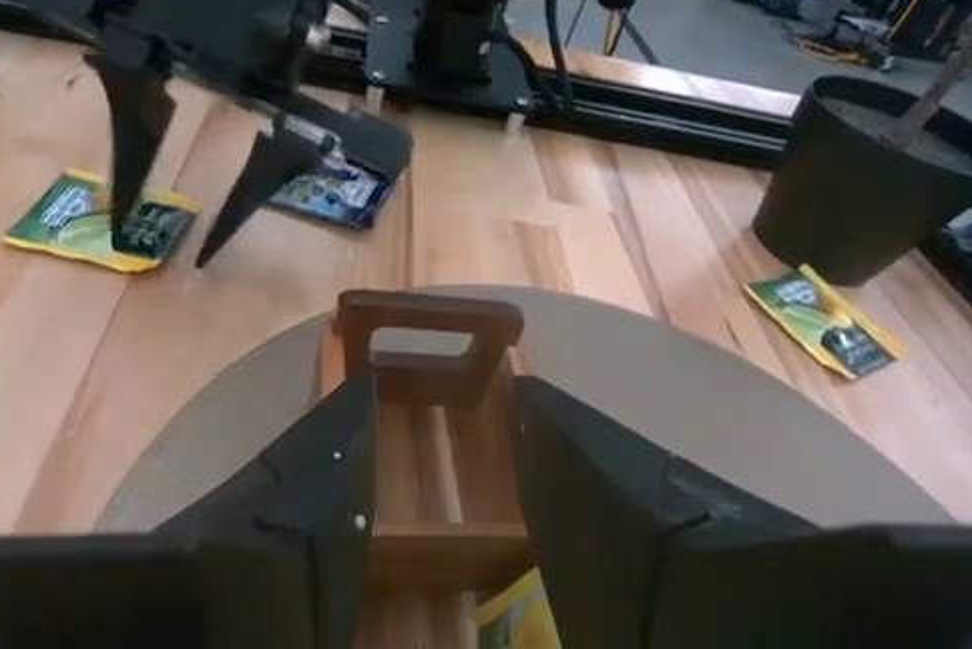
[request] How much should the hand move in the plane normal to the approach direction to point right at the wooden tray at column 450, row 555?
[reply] right 0.3 inches, down 3.6 inches
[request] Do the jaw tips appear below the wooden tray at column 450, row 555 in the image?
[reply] no
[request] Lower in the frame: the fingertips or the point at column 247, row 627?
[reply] the point at column 247, row 627
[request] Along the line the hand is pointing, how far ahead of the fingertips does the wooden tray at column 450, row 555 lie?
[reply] 2.5 inches
